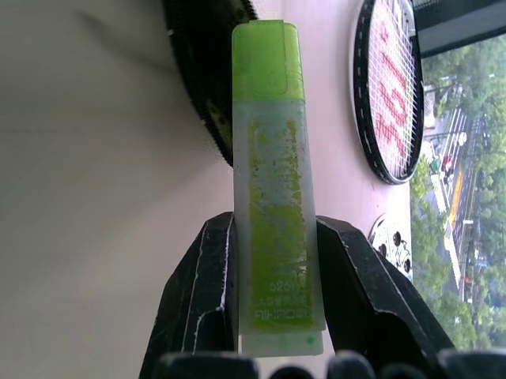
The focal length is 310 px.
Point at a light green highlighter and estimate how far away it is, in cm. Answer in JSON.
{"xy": [281, 320], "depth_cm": 8.1}
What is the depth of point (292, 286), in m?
0.082
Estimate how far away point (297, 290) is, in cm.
8.2
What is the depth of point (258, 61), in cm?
10.0
